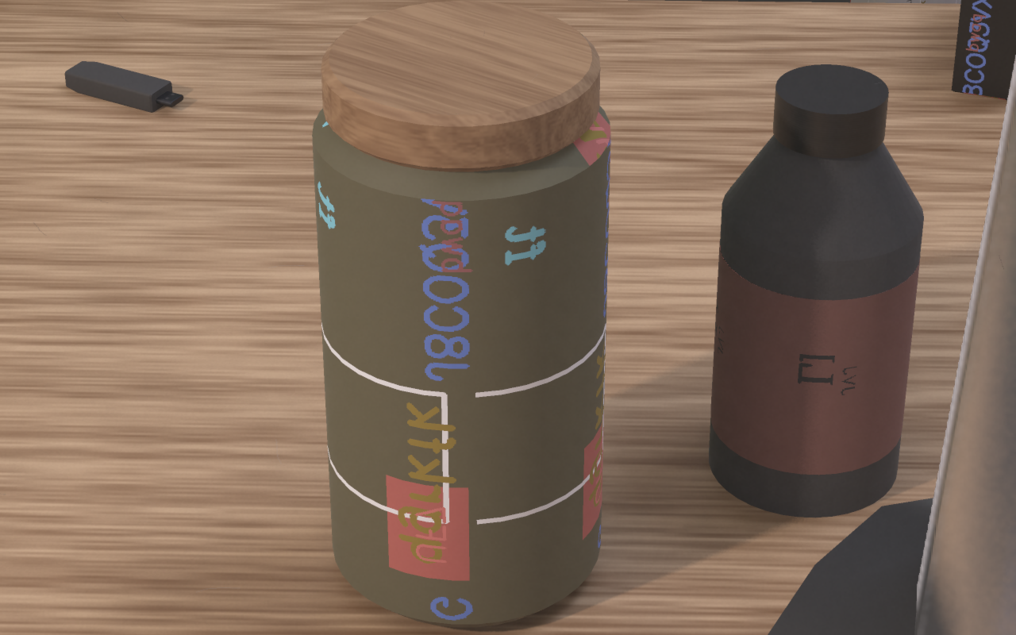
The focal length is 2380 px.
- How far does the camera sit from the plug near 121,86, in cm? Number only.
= 89.1
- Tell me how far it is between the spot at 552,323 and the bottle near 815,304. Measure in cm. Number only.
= 8.9
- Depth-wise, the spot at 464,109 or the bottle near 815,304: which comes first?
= spot at 464,109
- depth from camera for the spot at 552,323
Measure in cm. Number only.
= 58.5
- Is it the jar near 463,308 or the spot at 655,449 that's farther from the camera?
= spot at 655,449
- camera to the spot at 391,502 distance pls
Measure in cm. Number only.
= 61.1
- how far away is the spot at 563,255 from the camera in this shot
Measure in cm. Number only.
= 57.8
